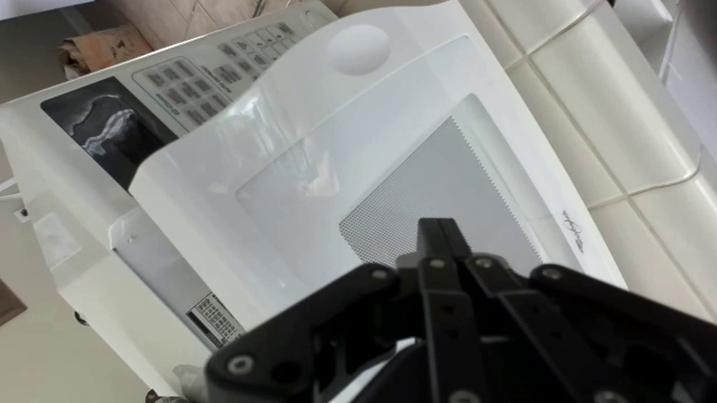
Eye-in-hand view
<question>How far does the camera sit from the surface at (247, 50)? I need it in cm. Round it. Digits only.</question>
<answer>33</answer>
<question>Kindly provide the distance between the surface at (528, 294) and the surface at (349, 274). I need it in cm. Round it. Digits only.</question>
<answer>5</answer>
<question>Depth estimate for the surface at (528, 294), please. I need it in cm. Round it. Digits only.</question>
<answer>10</answer>
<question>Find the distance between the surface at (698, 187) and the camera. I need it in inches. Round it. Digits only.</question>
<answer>13</answer>
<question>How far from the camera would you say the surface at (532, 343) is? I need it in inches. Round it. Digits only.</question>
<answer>3</answer>
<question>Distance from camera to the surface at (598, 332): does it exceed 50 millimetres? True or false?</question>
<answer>true</answer>
